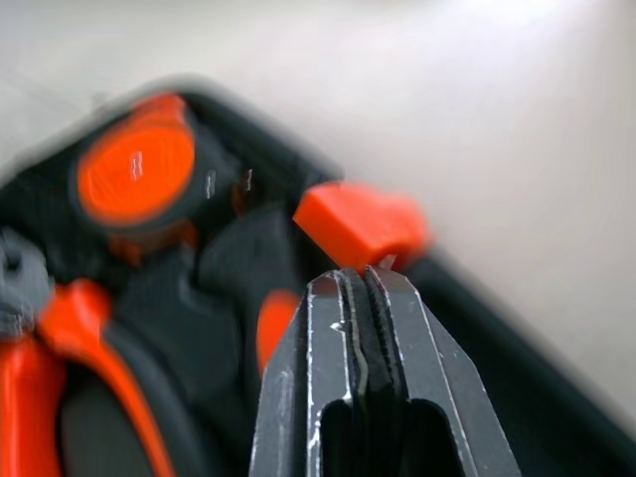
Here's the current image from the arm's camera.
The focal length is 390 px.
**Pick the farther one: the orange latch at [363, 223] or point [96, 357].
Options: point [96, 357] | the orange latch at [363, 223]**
point [96, 357]

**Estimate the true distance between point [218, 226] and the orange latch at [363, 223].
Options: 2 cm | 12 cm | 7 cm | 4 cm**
7 cm

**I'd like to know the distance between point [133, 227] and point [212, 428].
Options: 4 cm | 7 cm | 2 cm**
7 cm

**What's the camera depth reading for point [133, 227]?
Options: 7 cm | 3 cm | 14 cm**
14 cm

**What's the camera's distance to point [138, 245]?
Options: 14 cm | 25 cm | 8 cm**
14 cm

